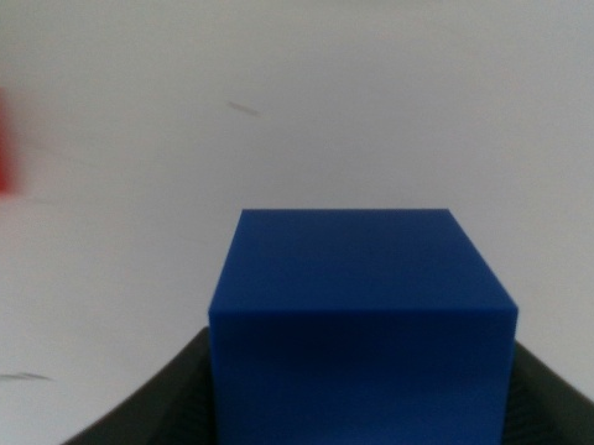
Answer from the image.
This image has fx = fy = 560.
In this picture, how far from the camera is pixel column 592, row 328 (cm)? About 27 cm from the camera.
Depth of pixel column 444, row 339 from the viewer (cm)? Around 10 cm.
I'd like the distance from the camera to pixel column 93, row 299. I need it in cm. Roughly 28 cm from the viewpoint.
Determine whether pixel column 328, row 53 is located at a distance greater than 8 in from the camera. yes
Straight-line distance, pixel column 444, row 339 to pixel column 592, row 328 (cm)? Best guess: 21 cm.
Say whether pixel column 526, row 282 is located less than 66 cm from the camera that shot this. yes
